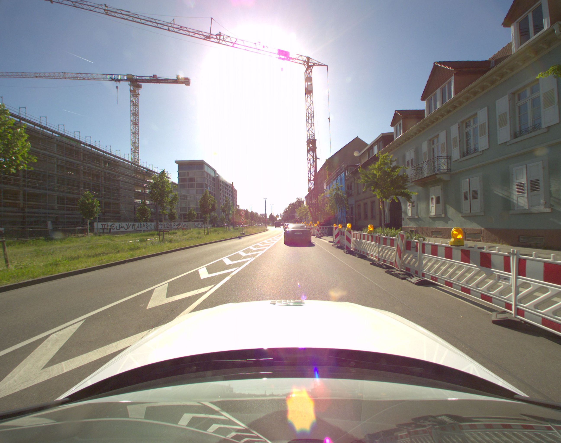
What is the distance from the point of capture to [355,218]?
103 ft

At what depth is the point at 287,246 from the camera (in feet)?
43.9

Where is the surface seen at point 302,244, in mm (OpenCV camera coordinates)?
(1249, 1652, 14409)

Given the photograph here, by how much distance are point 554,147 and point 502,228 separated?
12.7ft

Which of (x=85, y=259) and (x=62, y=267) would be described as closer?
(x=62, y=267)

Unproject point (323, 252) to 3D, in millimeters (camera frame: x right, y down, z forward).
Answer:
(1921, 1604, 10402)

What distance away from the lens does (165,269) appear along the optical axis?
6938mm

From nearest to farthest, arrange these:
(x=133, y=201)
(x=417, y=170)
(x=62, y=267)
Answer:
(x=62, y=267), (x=417, y=170), (x=133, y=201)

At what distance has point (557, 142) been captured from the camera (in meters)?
8.30

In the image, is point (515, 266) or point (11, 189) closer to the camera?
point (515, 266)

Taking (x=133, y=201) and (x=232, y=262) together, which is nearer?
(x=232, y=262)

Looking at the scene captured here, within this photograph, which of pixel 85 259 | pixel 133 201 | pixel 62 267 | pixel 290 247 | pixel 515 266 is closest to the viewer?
pixel 515 266

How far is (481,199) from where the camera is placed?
11.5 m

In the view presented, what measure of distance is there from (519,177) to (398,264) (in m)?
8.82

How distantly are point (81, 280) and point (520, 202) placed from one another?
17.0 m

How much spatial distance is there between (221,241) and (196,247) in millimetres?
4281

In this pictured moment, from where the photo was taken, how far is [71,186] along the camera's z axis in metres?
50.1

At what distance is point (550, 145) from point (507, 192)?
236 centimetres

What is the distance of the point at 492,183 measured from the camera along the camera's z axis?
10.9 m

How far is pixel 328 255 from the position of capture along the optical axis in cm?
968

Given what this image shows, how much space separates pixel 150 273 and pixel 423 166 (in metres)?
18.6

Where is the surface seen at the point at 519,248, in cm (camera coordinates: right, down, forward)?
(1003, 120, 897)

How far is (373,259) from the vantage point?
27.6 feet
